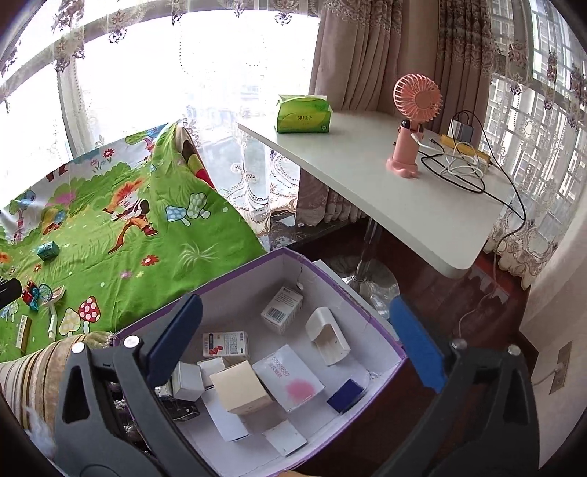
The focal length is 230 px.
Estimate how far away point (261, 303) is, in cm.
37.8
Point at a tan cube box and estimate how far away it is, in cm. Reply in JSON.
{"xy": [240, 390], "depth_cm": 19.5}
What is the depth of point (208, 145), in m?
0.731
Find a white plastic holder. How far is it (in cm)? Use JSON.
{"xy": [328, 336], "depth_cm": 31.4}
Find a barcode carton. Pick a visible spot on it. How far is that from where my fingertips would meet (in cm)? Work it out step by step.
Where the fingertips would meet: at (298, 290), depth ~ 12.9 cm
Barcode carton: at (281, 308), depth ~ 34.2 cm
Forward = object depth - fingertip depth = 34.2 - 12.9 = 21.3 cm
Right of the fingertips ~ -2.6 cm
Down from the fingertips ~ 9.0 cm
Distance = sqrt(forward**2 + right**2 + down**2) = sqrt(21.3**2 + (-2.6)**2 + 9.0**2) = 23.3 cm
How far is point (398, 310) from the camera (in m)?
0.094
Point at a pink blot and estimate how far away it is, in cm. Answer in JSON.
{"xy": [301, 390], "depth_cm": 24.7}
